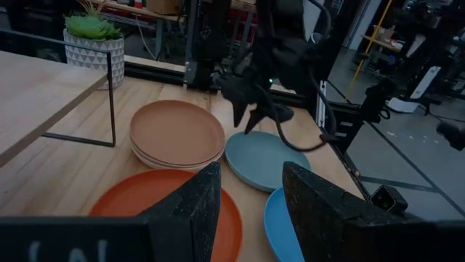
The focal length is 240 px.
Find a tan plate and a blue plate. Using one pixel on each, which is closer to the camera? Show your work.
Tan plate: pixel (176, 131), depth ≈ 49.9 cm
Blue plate: pixel (283, 241), depth ≈ 34.5 cm
Depths: 34.5 < 49.9
Closer to the camera: blue plate
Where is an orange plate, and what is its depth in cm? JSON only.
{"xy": [141, 190], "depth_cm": 35.5}
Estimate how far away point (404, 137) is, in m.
2.896
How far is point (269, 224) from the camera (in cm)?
35.5
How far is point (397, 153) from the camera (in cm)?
252.8
